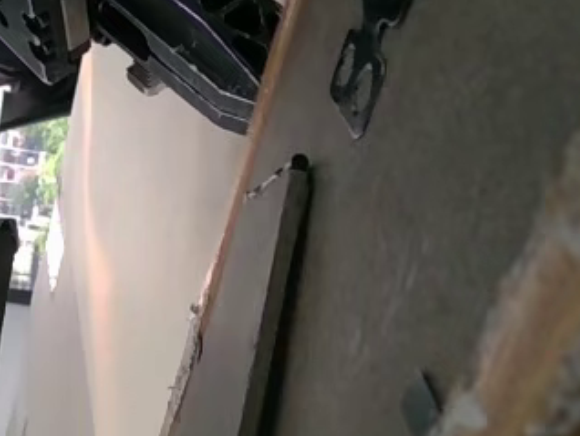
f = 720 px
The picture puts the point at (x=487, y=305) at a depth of 0.070 m.
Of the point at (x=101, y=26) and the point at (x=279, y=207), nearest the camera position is the point at (x=279, y=207).
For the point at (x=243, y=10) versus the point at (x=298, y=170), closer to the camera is the point at (x=298, y=170).
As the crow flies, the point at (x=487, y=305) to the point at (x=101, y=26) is 0.129 m.
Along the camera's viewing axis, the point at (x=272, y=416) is 0.102 m out.
